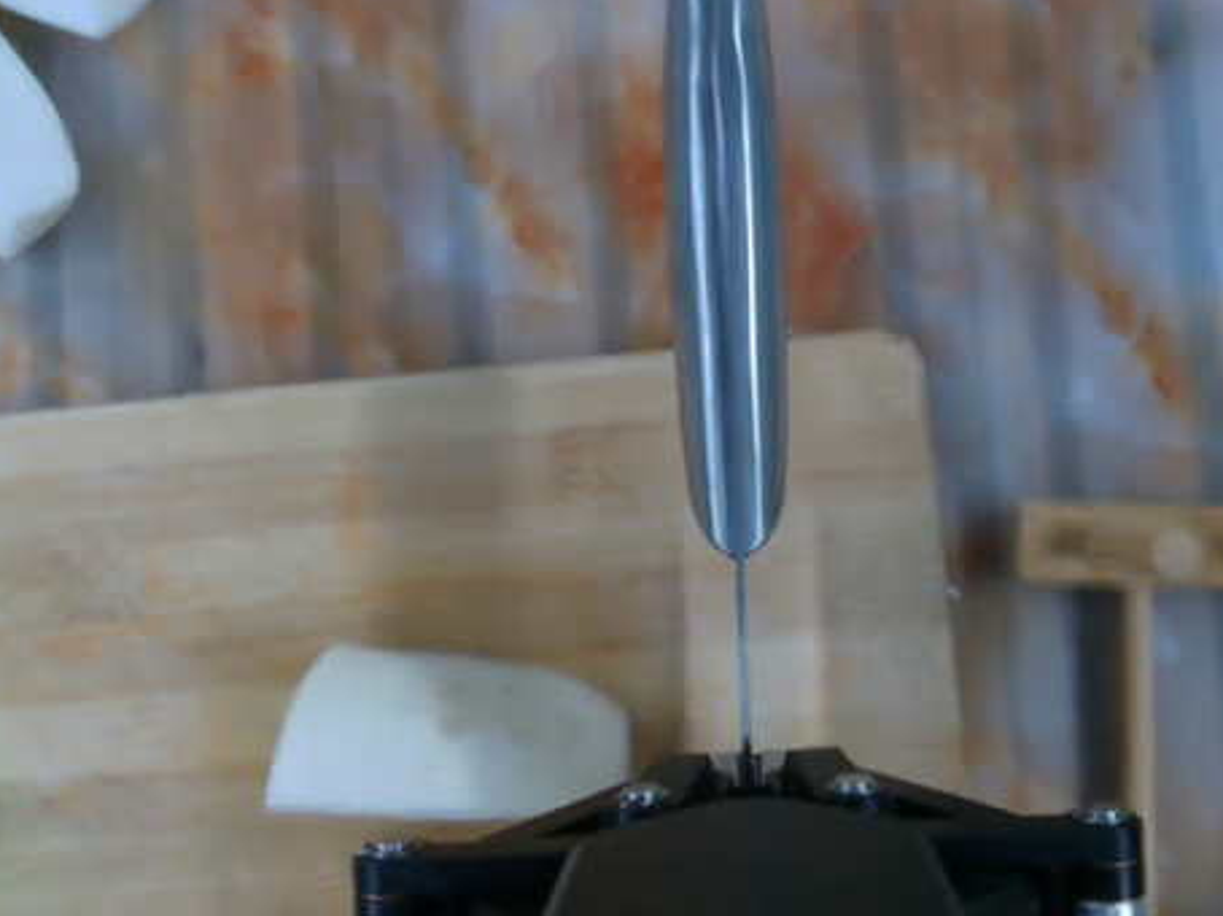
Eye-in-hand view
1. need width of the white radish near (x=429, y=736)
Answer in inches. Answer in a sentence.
It measures about 1.7 in.
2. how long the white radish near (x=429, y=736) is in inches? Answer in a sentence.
It's 3.2 in long.
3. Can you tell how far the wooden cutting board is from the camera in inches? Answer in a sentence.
Its depth is about 12.7 in.
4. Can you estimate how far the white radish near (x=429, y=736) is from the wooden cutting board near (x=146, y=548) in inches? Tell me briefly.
About 4.0 in, straight-line.
